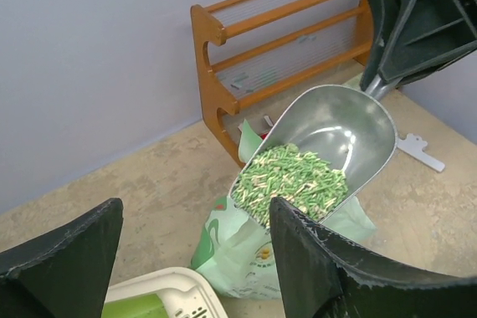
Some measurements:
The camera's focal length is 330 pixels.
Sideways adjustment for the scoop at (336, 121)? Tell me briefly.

110 mm to the right or so.

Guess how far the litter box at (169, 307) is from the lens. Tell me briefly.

Close to 485 mm.

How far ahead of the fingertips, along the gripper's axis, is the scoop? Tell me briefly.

Roughly 113 mm.

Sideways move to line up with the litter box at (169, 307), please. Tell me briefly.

Close to 57 mm to the left.

